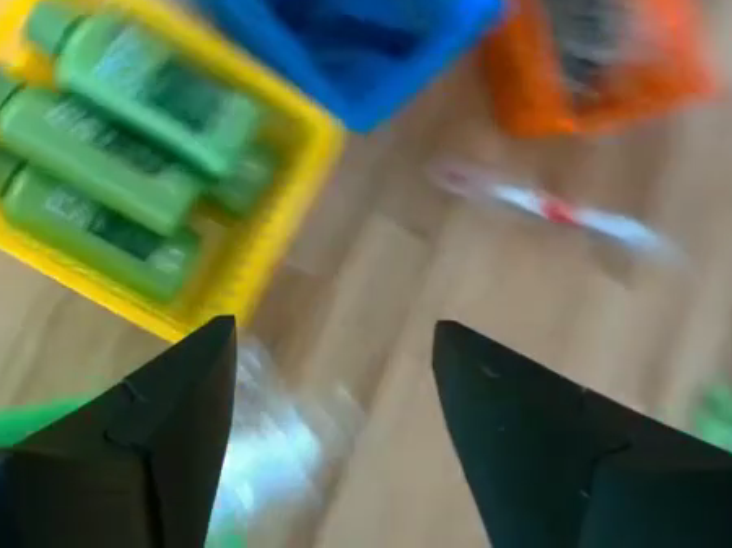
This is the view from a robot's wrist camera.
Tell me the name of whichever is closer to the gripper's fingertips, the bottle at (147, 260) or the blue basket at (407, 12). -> bottle
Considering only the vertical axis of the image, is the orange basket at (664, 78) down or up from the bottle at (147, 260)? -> up
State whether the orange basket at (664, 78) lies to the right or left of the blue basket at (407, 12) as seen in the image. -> right
